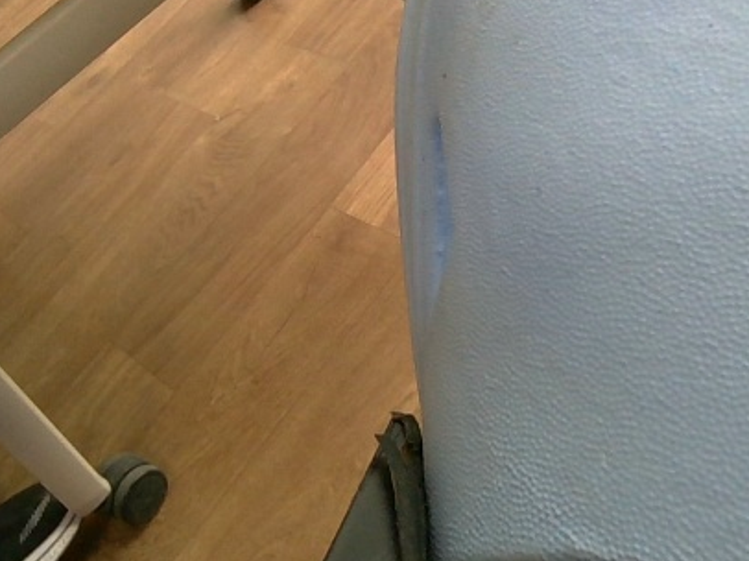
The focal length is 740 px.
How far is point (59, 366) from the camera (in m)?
0.745
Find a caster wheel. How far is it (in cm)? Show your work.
Pixel: (137, 495)
Edge pixels: (104, 476), (162, 505)
Apparent size = sqrt((162 - 104)^2 + (505 - 476)^2) = 65 px
True size: about 5.5 cm
Distance = focal length * true size / apparent size = 740 * 5.5 / 65 = 62.6 cm
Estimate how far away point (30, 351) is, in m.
0.769
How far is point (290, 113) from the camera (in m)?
0.858
